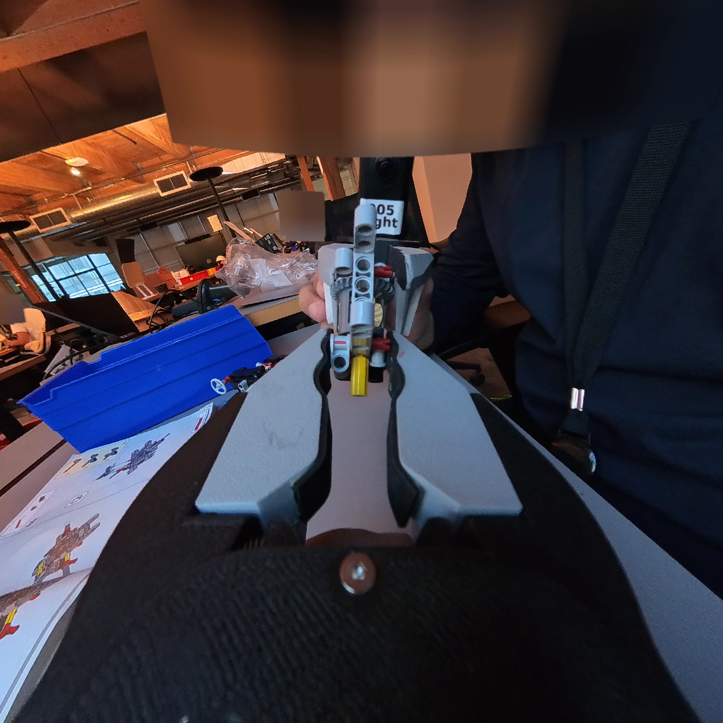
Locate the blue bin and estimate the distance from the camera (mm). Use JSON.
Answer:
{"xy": [148, 375], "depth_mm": 416}

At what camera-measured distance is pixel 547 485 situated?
6.8 centimetres

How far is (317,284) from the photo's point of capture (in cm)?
26.1

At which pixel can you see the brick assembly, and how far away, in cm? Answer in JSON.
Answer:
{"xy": [362, 297], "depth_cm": 10.9}

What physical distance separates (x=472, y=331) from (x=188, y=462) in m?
0.455

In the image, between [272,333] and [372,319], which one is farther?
[272,333]

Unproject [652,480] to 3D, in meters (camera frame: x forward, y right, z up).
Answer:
(0.177, 0.170, -0.069)

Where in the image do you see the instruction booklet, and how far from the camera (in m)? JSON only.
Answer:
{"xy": [78, 504], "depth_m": 0.307}

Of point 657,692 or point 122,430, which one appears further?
point 122,430

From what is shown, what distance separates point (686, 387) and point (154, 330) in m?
1.094

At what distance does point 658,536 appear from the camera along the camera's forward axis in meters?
0.176

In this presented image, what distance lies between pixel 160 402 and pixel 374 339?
0.435m

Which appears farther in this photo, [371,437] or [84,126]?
[84,126]

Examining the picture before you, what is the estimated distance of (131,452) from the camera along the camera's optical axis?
0.377m

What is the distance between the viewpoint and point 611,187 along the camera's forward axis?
0.183m

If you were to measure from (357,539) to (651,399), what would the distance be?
192mm

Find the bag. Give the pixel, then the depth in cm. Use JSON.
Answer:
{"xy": [266, 266], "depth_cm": 78.1}

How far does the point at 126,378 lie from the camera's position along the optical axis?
0.405 meters

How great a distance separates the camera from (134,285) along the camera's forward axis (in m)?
3.158

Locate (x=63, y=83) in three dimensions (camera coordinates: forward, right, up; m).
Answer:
(3.020, -2.968, 2.773)

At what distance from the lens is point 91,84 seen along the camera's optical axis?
122.07 inches
